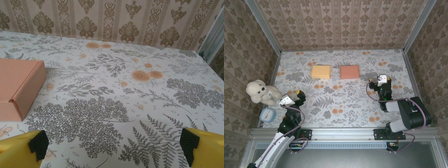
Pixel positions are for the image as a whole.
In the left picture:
Question: Where does the salmon box at (19, 87) sit, left or right, with respect to the gripper?
Answer: left

Question: How far in the gripper's pointing direction does the salmon box at (19, 87) lie beyond the fingertips in centimeters?
Answer: 10.4 cm

